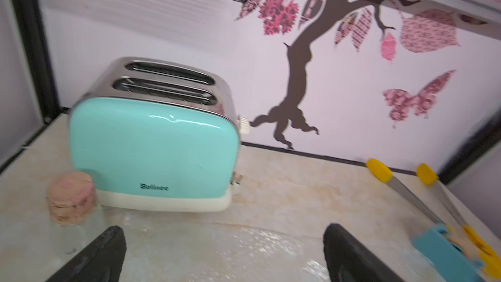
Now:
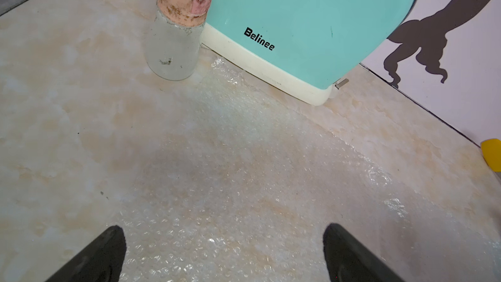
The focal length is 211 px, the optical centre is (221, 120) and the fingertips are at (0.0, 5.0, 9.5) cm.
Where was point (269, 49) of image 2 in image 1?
[165, 190]
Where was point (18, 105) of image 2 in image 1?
out of view
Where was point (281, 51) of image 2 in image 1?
[175, 187]
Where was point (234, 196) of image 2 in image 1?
out of view
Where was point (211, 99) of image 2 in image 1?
[127, 255]
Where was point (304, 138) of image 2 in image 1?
[222, 246]
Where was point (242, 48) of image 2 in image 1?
[145, 197]
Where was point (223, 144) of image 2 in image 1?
out of view
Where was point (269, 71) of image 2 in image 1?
[173, 203]
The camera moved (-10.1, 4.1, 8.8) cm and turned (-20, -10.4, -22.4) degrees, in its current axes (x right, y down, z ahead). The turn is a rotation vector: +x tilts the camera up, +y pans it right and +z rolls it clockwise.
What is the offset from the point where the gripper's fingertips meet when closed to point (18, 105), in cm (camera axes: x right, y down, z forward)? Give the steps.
Same point in image 1: out of view, so can't triangulate
Estimated depth ≈ 19.6 cm
Right of the camera = (x − centre x) × depth / focal length = (18 − 221) × 19.6 / 211 = -18.9 cm
Down from the camera = (y − centre y) × depth / focal length = (105 − 120) × 19.6 / 211 = -1.4 cm
From the fingertips = (right, down, depth) − fingertips = (-18.9, -1.4, 19.6) − (0.0, 5.0, 9.5) = (-18.9, -6.4, 10.1) cm
Between the fingers? no
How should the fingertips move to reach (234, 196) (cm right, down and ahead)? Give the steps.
Same point in image 1: out of view, so can't triangulate
Estimated depth ≈ 23.1 cm
Right of the camera ≈ 1.5 cm
Down from the camera ≈ 7.8 cm
From the fingertips = (right, down, depth) − fingertips = (1.5, 7.8, 23.1) − (0.0, 5.0, 9.5) = (1.5, 2.8, 13.6) cm
Between the fingers? no
